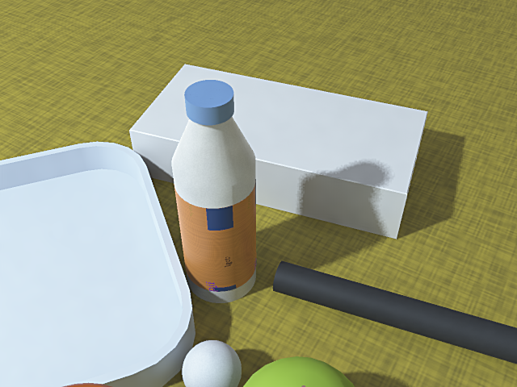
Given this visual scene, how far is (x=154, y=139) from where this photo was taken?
20.72 inches

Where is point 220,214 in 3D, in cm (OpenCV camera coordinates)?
(-2.5, 1.4, 39.1)

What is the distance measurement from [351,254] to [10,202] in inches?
12.19

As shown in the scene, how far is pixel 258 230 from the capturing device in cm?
51.5

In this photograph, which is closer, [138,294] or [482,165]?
[138,294]

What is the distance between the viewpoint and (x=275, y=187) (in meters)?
0.515

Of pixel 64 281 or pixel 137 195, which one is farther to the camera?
pixel 137 195

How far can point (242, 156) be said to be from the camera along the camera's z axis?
1.239ft

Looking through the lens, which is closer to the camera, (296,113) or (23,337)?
(23,337)

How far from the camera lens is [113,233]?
0.508 metres

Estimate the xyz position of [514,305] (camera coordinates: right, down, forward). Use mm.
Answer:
(199, 88, 457)

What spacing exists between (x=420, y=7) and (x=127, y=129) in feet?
1.500

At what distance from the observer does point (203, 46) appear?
743 mm

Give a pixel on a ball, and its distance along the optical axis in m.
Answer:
[212,365], 0.377 m

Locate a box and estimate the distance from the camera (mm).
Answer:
(302,147), 511 mm

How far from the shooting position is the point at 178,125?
1.753 ft

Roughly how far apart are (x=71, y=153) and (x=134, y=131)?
6.8 centimetres

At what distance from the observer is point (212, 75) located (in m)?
0.594

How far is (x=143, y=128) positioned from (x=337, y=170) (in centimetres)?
17.9
